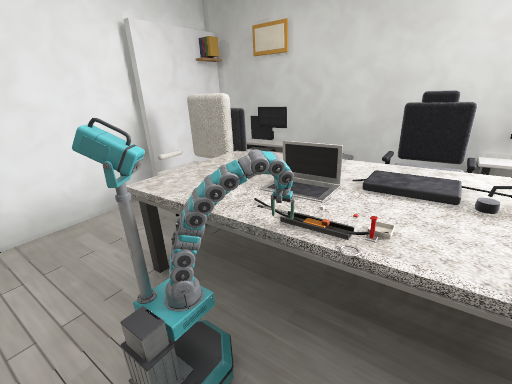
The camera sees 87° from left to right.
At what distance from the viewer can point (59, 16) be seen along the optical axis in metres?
2.69

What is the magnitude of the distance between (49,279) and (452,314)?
2.99 m

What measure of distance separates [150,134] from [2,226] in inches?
70.09

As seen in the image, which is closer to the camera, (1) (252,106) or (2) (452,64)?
(2) (452,64)

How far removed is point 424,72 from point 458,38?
36.1 centimetres

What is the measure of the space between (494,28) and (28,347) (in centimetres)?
427.1

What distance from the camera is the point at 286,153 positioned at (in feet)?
6.25

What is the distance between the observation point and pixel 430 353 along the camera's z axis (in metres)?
1.46

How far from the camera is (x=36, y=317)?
183.3 cm

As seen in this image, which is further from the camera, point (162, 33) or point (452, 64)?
point (162, 33)

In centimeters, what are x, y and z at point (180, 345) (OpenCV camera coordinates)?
(-39.3, 79.9, 139.7)

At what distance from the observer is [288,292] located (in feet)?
6.38

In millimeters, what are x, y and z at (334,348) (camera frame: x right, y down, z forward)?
(443, 884, 1516)

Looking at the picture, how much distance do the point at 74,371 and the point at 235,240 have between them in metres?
1.51

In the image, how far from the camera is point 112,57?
3156mm

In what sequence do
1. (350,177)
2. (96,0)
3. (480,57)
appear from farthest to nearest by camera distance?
(96,0) → (480,57) → (350,177)

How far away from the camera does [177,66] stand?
3.66 m

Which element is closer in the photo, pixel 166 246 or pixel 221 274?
pixel 221 274

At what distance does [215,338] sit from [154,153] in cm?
278.1

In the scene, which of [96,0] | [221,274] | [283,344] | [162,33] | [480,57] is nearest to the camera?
[283,344]

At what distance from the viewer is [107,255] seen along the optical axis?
2.50 meters

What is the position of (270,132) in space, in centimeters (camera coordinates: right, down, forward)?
(21.9, -90.0, 405.9)

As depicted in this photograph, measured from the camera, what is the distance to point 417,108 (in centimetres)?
261.9
